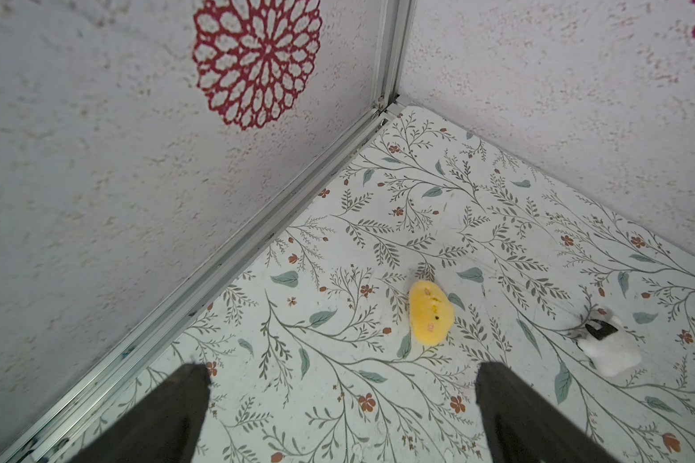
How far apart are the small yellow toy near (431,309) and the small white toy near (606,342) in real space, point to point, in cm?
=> approx. 17.9 centimeters
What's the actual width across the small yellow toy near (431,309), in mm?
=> approx. 47 millimeters
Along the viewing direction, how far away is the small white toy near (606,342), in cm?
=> approx. 30.3 centimeters
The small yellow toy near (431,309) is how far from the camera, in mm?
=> approx. 314 millimeters
